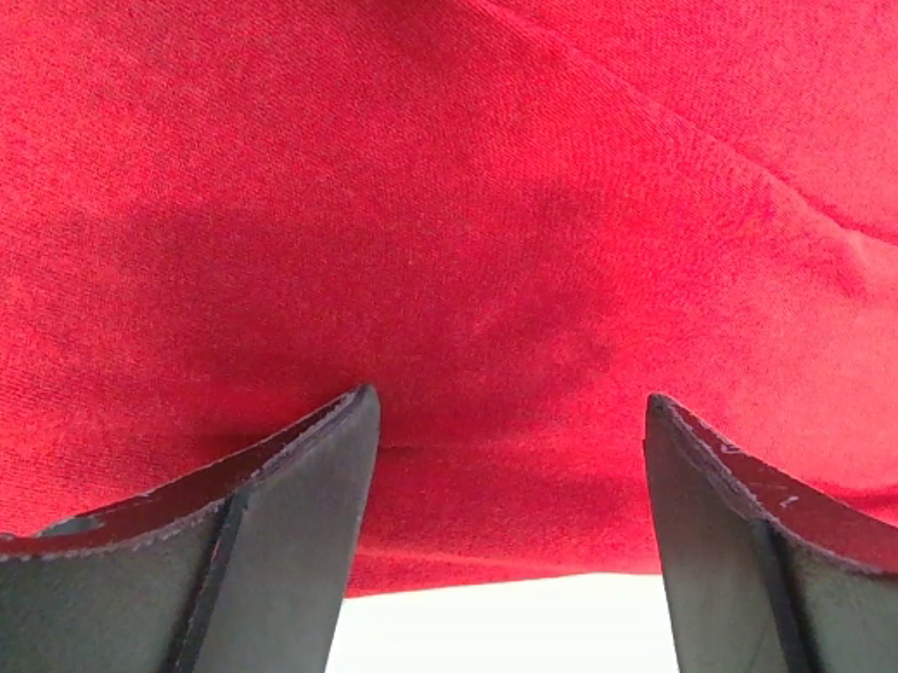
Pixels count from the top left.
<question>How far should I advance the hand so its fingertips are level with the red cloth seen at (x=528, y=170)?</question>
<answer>36 mm more.</answer>
